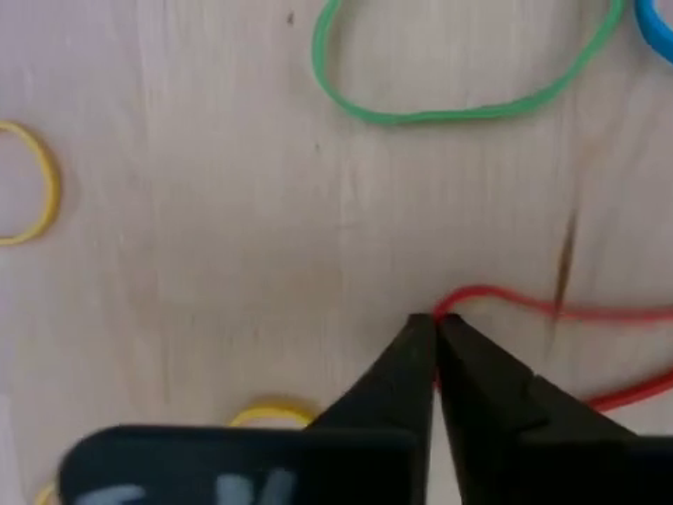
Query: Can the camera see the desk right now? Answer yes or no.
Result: Yes.
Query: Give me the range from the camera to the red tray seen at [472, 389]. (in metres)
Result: No red tray in this image.
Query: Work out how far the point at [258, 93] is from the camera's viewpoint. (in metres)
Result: 0.089 meters.
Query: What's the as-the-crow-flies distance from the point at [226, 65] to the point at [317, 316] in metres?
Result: 0.052 meters.
